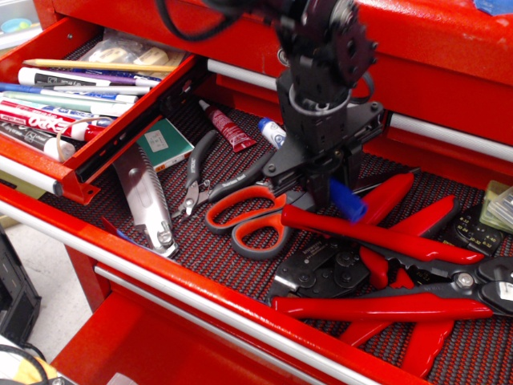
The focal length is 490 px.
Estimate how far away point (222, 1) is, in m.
0.192
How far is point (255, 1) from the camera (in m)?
0.189
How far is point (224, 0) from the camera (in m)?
0.191
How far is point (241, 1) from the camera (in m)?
0.188
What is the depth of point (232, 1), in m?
0.189
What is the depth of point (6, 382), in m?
0.257
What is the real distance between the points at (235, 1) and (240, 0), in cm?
0.2
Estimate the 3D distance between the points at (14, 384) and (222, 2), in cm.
22.0
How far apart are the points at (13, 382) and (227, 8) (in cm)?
21.9
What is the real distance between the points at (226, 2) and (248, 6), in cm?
0.9
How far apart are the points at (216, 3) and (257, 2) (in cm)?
1.6
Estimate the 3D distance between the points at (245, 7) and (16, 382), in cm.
22.2
